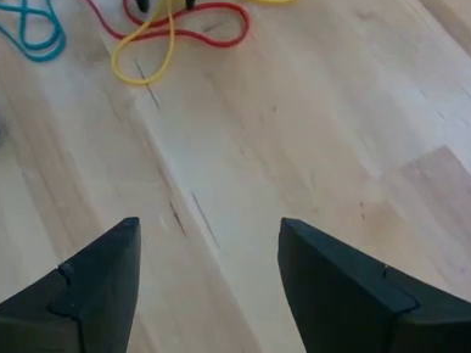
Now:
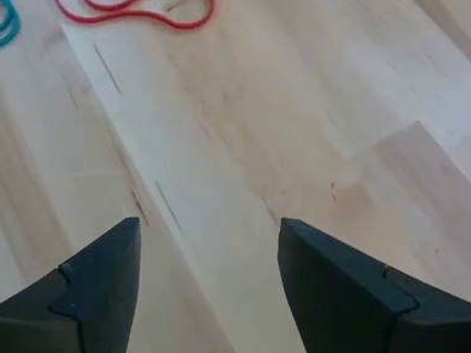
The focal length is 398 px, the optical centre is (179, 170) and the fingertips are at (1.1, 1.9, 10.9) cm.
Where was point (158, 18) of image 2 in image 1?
[196, 37]
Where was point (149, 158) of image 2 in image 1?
[186, 171]
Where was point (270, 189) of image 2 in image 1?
[302, 206]
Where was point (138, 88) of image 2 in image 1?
[176, 103]
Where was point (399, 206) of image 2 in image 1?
[426, 226]
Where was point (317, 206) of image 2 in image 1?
[347, 224]
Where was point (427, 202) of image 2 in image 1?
[453, 223]
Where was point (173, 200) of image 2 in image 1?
[208, 211]
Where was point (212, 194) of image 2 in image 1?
[246, 207]
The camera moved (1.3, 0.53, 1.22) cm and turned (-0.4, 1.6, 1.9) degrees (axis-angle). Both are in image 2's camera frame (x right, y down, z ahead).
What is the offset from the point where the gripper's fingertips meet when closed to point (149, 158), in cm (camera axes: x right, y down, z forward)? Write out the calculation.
Same point in image 1: (186, 171)
Lens distortion: small
Without the rotation = (186, 171) rotated by (0.4, -1.6, -1.9) degrees = (175, 168)
Shift in x = 175 - 149 = 26 px
Pixels from centre = 175 - 179 = -4 px
Depth = (focal length * move right - pixels from centre * move ahead) / shift = (398 * 1.3 - (-4) * 1.22) / 26 = (517.4 - (-4.88)) / 26 = 522.28 / 26 = 20.1 cm
Right of the camera = (x - centre x) * depth / focal length = (149 - 179) * 20.1 / 398 = -1.5 cm
Down from the camera = (y - centre y) * depth / focal length = (158 - 170) * 20.1 / 398 = -0.6 cm
From the fingertips = (right, down, depth) - fingertips = (-1.5, -0.6, 20.1) - (1.1, 1.9, 10.9) = (-2.6, -2.5, 9.2) cm
Between the fingers? no
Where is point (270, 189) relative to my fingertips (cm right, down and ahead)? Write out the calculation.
Same point in image 1: (302, 206)
Lens distortion: small
Without the rotation = (302, 206) rotated by (0.4, -1.6, -1.9) degrees = (291, 199)
Shift in x = 291 - 270 = 21 px
Pixels from centre = 291 - 179 = 112 px
Depth = (focal length * move right - pixels from centre * move ahead) / shift = (398 * 1.3 - 112 * 1.22) / 21 = (517.4 - 136.64) / 21 = 380.76 / 21 = 18.1 cm
Right of the camera = (x - centre x) * depth / focal length = (270 - 179) * 18.1 / 398 = 4.1 cm
Down from the camera = (y - centre y) * depth / focal length = (189 - 170) * 18.1 / 398 = 0.9 cm
From the fingertips = (right, down, depth) - fingertips = (4.1, 0.9, 18.1) - (1.1, 1.9, 10.9) = (3.0, -1.0, 7.2) cm
Between the fingers? no
